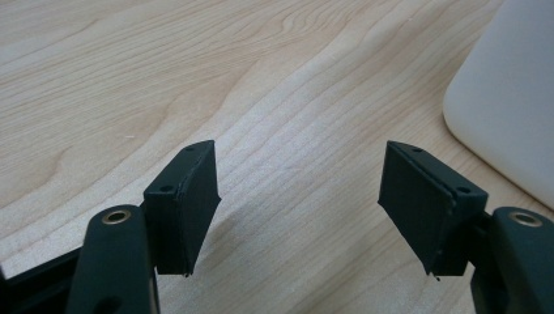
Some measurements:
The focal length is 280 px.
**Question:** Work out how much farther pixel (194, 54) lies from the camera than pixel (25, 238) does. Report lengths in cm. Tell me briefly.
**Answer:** The front-to-back separation from pixel (25, 238) back to pixel (194, 54) is 6.5 cm.

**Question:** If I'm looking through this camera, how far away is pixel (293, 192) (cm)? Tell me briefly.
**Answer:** Measured from the camera, pixel (293, 192) is 12.2 cm away.

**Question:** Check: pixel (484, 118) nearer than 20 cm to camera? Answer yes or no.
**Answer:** yes

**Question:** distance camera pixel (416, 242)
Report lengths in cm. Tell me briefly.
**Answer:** Pixel (416, 242) appears at a camera distance of 8.2 cm.

